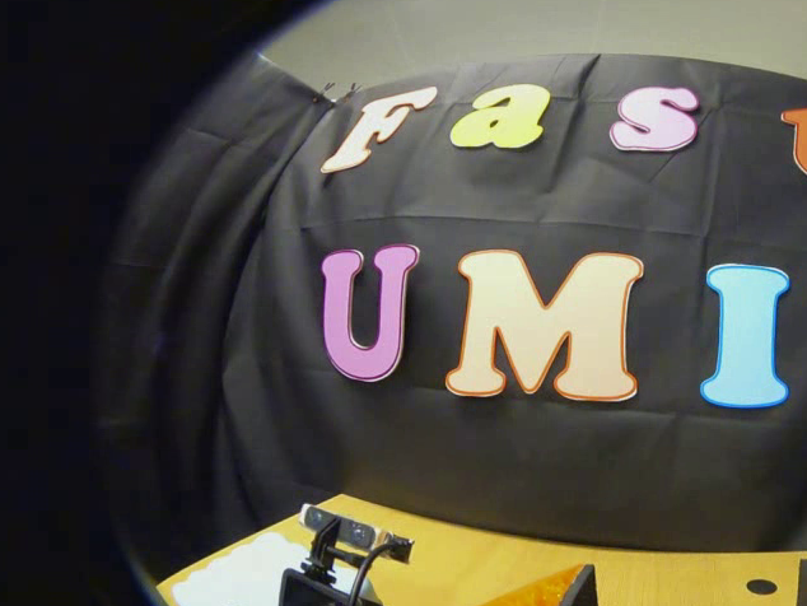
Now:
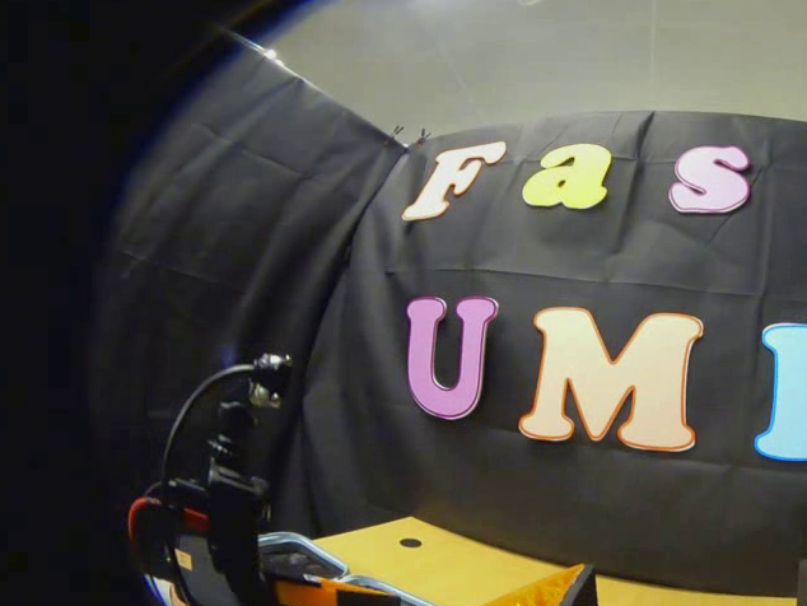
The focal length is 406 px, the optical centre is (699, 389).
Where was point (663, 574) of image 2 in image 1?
[611, 535]
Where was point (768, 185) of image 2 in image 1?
[717, 125]
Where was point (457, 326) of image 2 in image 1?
[375, 278]
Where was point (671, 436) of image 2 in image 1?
[611, 384]
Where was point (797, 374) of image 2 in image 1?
[744, 317]
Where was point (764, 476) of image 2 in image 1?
[711, 425]
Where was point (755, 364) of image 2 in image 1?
[699, 306]
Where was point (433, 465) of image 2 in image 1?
[356, 433]
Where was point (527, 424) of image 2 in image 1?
[454, 380]
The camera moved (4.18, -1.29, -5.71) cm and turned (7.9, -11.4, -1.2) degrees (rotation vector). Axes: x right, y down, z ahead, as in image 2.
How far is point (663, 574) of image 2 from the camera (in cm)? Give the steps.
In image 1: (611, 535)
Lens distortion: too large to triangulate
Depth by eye: about 81.6 cm
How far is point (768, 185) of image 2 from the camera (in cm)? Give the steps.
In image 1: (717, 125)
Lens distortion: too large to triangulate
Depth by eye: about 89.4 cm
